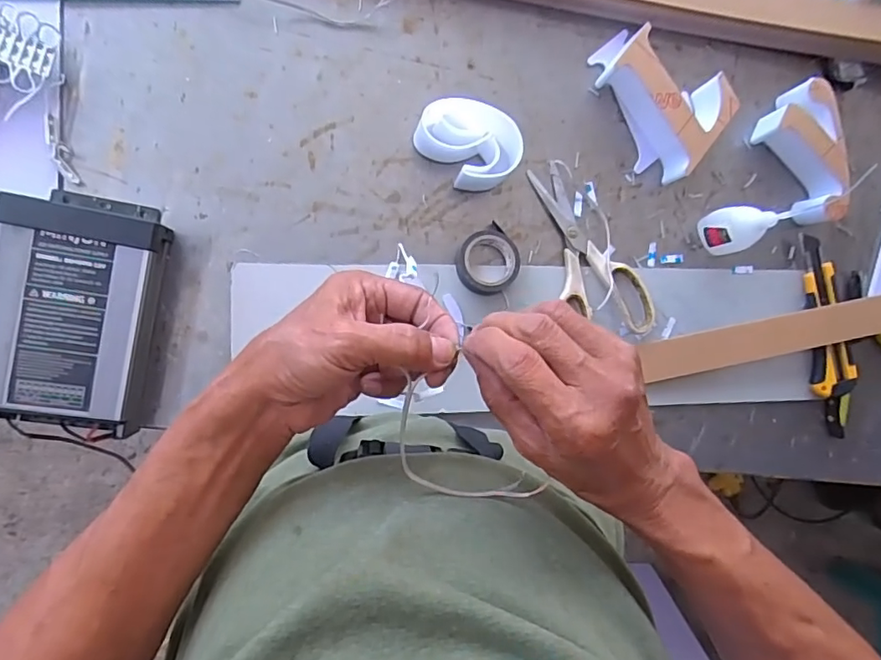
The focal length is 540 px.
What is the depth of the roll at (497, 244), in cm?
50.4
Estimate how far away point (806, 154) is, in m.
0.528
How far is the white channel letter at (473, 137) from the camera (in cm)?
49.0
